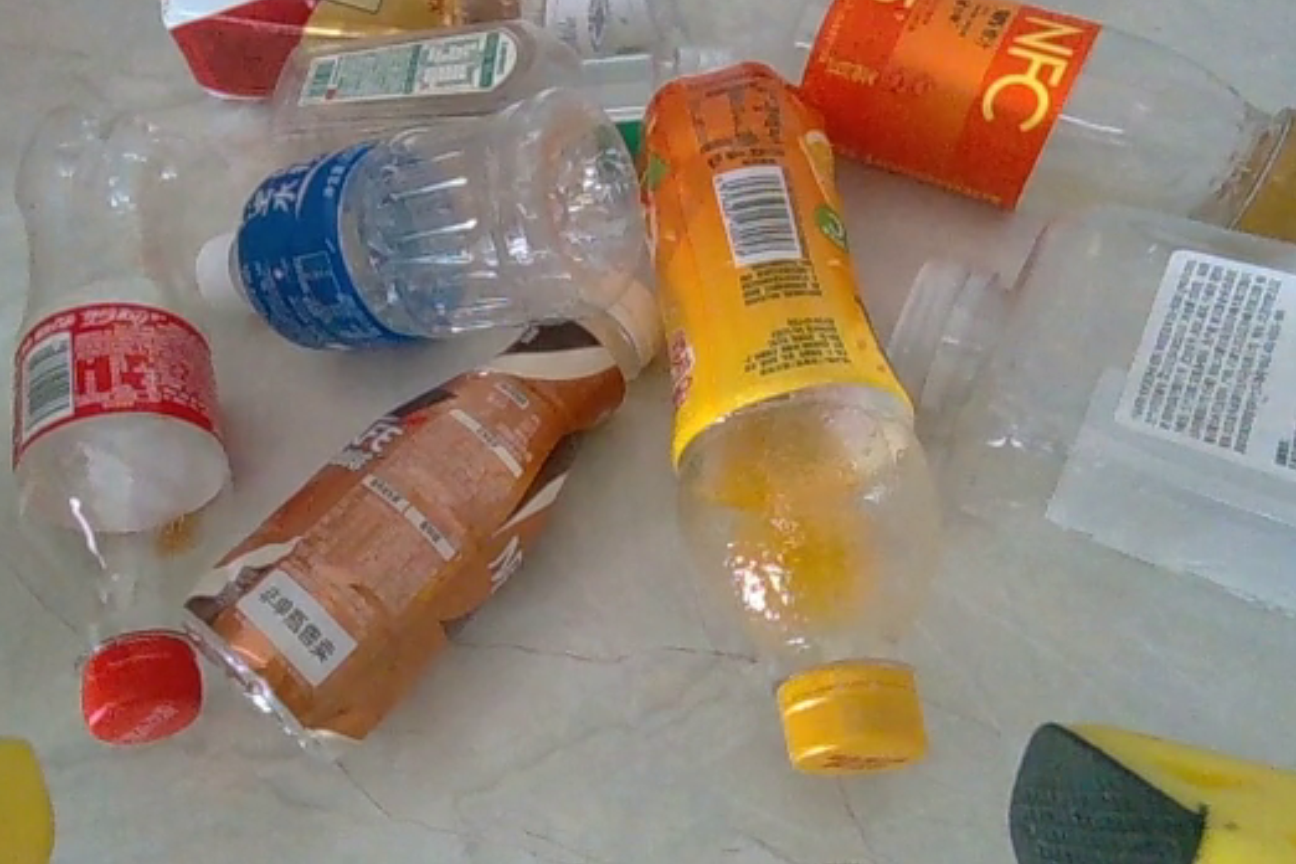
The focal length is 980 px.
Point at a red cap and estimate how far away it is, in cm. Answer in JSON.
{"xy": [142, 679], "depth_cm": 25.1}
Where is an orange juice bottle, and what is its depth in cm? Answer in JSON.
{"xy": [810, 525], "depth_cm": 22.7}
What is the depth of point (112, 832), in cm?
27.3
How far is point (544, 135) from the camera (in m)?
0.263
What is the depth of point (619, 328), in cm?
29.5
